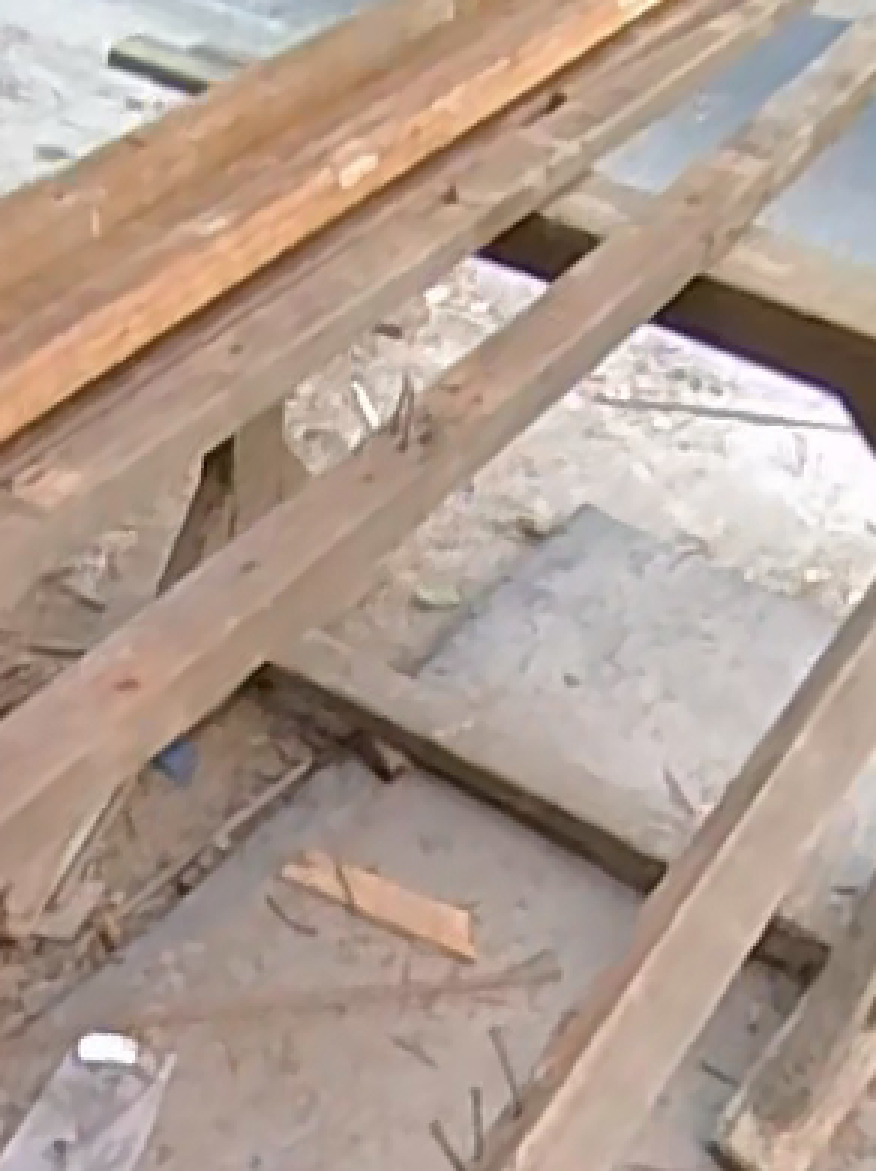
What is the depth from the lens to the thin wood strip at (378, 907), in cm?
186.6
